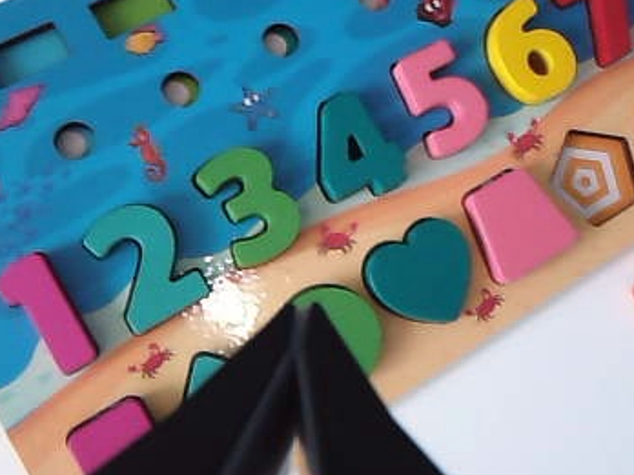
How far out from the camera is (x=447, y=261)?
0.902 ft

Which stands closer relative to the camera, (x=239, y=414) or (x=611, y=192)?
(x=239, y=414)

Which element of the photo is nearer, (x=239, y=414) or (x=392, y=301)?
(x=239, y=414)

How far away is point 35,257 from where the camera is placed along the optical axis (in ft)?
0.81

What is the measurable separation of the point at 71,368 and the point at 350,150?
0.11 meters

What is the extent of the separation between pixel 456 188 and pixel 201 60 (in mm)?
97

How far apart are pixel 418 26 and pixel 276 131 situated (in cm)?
6.7

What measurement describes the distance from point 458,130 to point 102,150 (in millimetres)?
118

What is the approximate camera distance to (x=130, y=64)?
0.881ft

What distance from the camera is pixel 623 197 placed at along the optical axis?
29.8cm

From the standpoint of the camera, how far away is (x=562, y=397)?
0.28 meters

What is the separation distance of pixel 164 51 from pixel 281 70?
3.9cm

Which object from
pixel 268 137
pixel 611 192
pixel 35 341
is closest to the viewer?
pixel 35 341

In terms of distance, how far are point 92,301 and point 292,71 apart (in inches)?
3.92

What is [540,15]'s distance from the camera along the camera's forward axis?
302 mm

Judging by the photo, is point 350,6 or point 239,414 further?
point 350,6

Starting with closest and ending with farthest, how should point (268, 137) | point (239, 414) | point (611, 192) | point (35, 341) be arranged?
point (239, 414), point (35, 341), point (268, 137), point (611, 192)

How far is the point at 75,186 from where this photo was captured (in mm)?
258

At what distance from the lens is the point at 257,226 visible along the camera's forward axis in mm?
267

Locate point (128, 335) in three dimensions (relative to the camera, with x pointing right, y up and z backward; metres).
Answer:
(-0.057, -0.030, -0.254)

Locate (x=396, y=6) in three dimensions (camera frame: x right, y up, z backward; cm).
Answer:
(2.8, 8.3, -29.2)

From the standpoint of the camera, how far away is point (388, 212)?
277mm

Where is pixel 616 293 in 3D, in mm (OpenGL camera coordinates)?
(107, -20, -292)
